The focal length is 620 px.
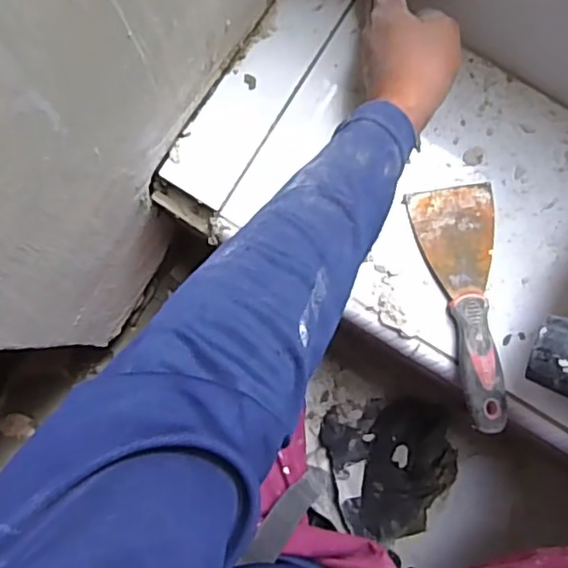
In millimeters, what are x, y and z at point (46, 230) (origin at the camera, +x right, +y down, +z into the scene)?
(-152, -34, 402)

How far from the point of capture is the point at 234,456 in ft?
0.938

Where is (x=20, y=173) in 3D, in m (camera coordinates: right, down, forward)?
(-0.139, -0.058, 0.330)

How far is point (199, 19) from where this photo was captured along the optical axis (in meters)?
0.422

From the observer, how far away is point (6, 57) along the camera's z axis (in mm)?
264

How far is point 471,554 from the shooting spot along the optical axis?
0.740 meters

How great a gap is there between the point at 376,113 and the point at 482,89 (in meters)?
0.175

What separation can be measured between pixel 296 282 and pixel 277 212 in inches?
1.89

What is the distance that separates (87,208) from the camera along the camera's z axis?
0.443 meters

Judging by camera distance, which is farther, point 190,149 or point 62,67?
point 190,149

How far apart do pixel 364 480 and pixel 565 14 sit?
0.520 m

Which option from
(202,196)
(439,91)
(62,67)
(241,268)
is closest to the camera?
(62,67)

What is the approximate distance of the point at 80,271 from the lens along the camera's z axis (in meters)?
0.496

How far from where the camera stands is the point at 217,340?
32.8 centimetres

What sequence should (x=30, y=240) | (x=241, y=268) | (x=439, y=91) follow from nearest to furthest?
(x=241, y=268) < (x=30, y=240) < (x=439, y=91)

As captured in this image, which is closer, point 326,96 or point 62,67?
point 62,67

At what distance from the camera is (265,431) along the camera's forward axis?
319mm

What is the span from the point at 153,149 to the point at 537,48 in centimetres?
38.6

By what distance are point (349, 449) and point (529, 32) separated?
0.476 metres

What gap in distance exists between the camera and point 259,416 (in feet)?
1.040

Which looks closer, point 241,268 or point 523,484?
point 241,268

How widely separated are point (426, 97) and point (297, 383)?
22.0 cm

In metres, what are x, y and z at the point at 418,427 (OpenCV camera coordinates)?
(0.156, 0.167, 0.725)
